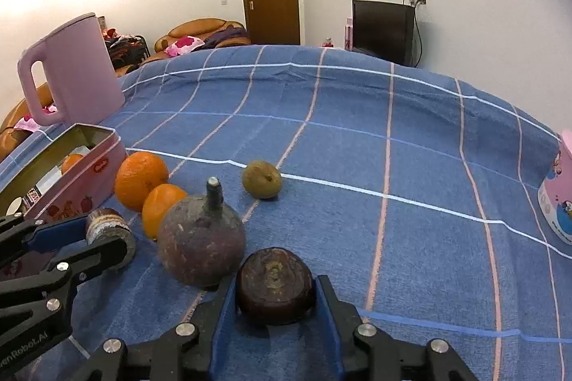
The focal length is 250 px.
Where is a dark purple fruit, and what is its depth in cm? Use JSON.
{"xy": [201, 235], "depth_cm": 11.0}
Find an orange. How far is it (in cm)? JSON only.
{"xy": [143, 171], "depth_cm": 15.6}
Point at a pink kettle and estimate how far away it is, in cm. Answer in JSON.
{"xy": [84, 85], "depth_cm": 29.5}
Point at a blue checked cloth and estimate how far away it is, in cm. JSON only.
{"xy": [413, 175], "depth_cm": 18.7}
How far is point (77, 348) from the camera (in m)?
0.104
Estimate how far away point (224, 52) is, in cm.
31.6
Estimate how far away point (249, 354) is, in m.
0.109
